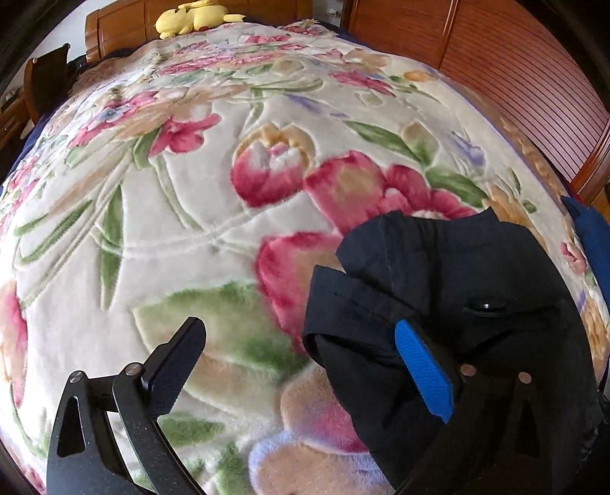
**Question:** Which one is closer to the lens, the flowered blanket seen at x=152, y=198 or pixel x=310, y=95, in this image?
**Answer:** the flowered blanket seen at x=152, y=198

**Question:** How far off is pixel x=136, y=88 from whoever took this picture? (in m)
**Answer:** 0.353 m

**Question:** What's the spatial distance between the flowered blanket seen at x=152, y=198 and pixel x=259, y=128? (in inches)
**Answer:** 5.6 in

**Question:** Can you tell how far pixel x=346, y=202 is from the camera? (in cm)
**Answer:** 19.2 cm

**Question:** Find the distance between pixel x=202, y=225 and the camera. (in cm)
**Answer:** 16.9 cm

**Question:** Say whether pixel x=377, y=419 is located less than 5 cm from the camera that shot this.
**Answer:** no

